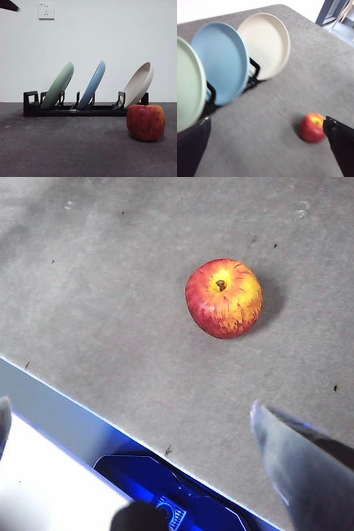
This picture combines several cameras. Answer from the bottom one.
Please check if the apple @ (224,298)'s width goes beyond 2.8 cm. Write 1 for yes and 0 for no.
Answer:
1
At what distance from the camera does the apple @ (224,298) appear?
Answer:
31.4 cm
